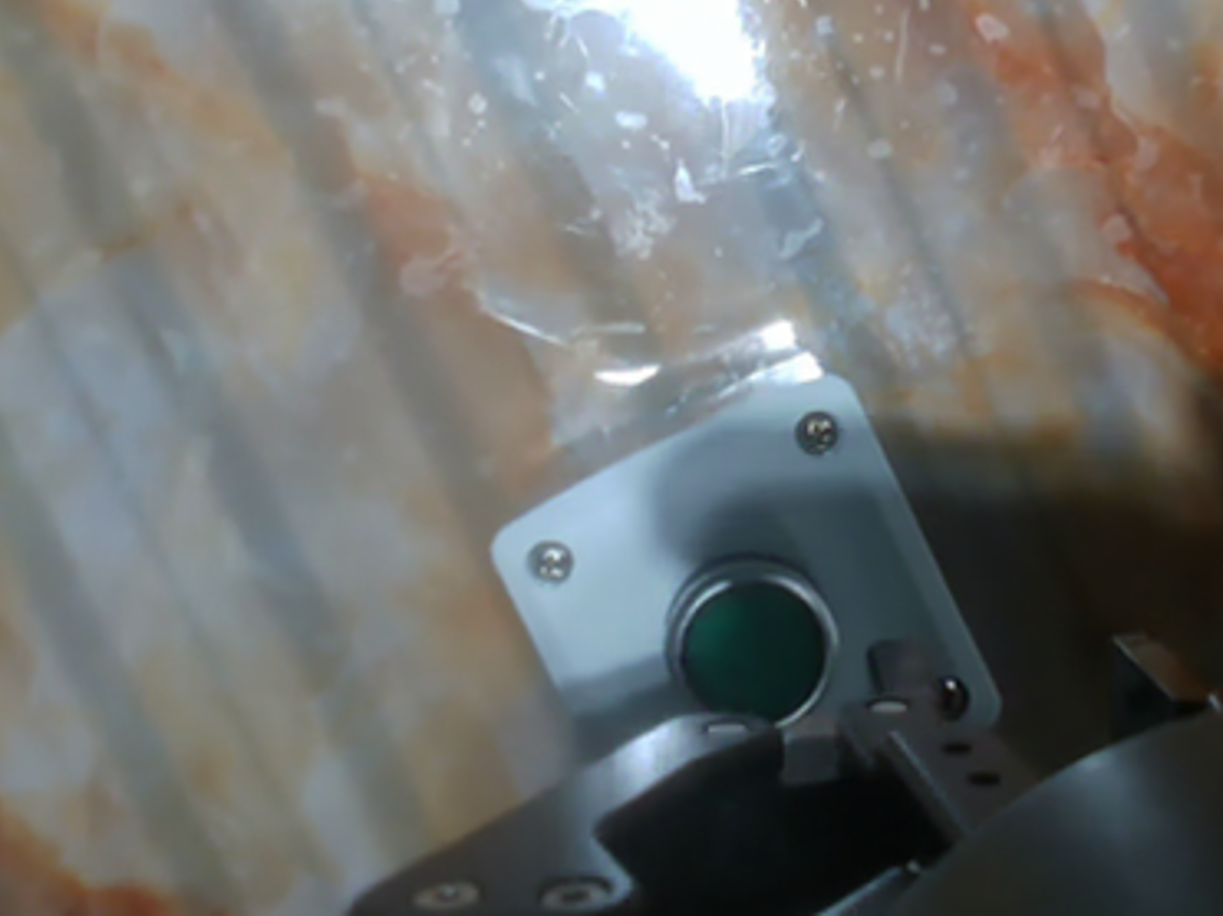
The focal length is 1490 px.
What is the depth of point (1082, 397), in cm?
33.8
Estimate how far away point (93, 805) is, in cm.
33.1
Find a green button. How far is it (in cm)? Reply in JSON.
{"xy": [753, 647], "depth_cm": 25.1}
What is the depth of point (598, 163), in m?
0.327
